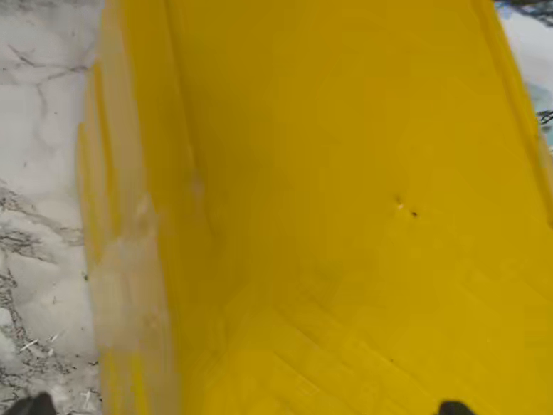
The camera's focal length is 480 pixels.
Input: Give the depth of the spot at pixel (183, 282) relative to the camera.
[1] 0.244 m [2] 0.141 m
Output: [2] 0.141 m
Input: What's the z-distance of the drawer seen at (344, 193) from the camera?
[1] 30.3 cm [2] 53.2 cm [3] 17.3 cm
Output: [3] 17.3 cm
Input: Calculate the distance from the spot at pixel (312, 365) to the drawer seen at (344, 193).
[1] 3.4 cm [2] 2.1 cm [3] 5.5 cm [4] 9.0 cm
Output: [3] 5.5 cm
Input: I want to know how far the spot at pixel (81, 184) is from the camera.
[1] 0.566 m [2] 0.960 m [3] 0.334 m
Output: [3] 0.334 m
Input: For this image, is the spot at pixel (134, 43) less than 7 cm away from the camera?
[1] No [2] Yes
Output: [1] No
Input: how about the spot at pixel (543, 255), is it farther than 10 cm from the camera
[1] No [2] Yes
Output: [2] Yes
